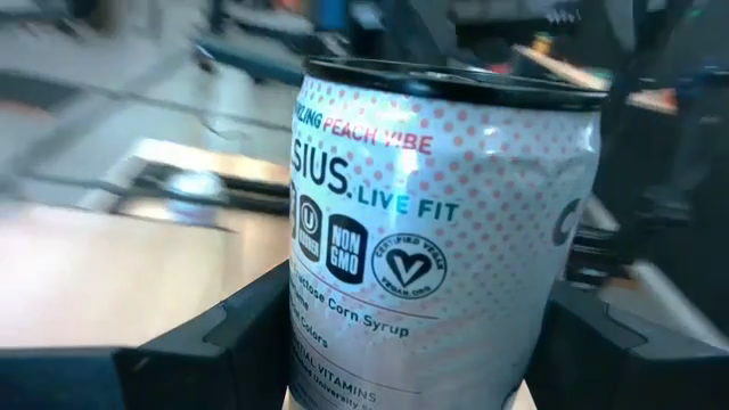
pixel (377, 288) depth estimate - 6 centimetres.
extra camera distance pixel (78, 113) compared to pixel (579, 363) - 228 centimetres.
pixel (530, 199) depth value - 6 centimetres.
